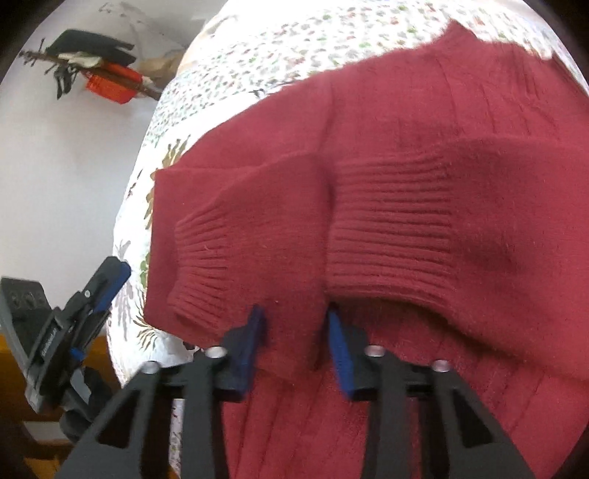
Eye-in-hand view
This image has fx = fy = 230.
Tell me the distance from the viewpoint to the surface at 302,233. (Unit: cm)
10.9 cm.
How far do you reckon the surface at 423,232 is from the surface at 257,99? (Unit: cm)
19.1 cm.
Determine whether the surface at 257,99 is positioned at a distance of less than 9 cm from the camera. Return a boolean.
False
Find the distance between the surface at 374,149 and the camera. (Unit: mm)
112 mm.
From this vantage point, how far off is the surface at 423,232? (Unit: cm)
9.4 cm.
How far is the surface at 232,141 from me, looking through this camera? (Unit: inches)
6.7 in.
